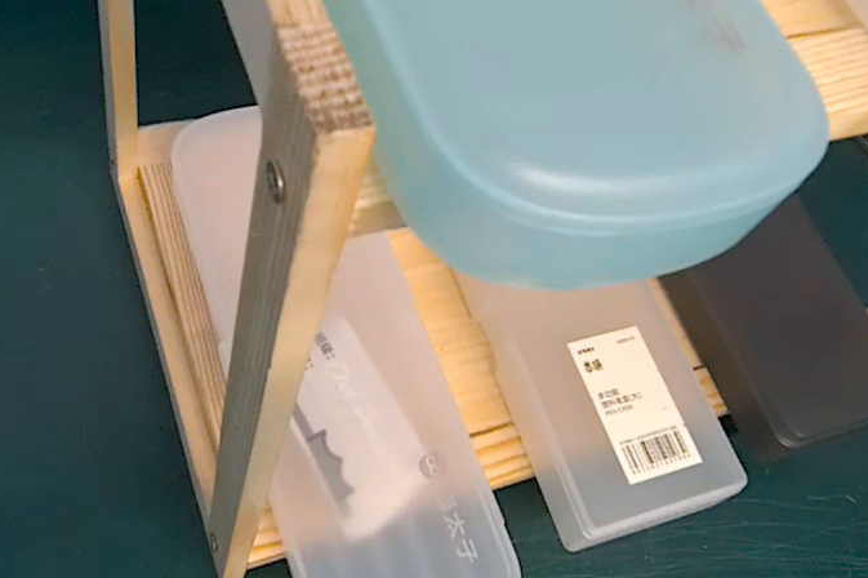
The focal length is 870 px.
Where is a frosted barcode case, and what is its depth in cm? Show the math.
Position in the image: (597, 379)
Edge pixels: (513, 418), (682, 350)
Span in pixels = √((682 - 513)² + (418 - 350)²) = 182 px
Real span ≈ 7.1 cm
Distance = focal length × real span / span in pixels = 870 × 7.1 / 182 = 33.9 cm
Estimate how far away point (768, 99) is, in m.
0.128
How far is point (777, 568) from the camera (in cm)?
35.2
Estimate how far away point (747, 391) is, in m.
0.339
